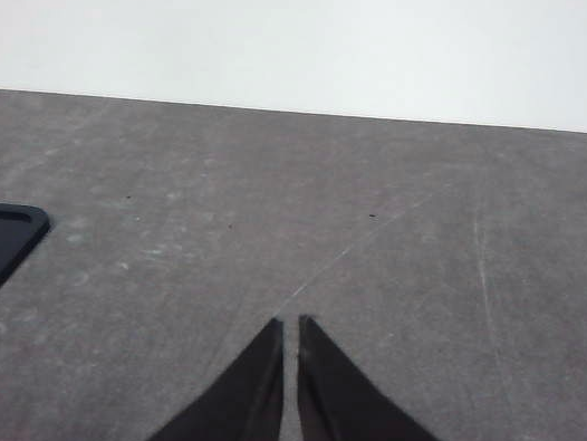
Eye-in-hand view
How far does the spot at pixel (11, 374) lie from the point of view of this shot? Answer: 11.1 inches
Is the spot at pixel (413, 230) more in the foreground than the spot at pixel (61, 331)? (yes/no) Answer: No
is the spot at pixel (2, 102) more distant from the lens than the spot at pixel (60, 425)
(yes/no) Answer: Yes
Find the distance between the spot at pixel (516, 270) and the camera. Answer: 15.9 inches
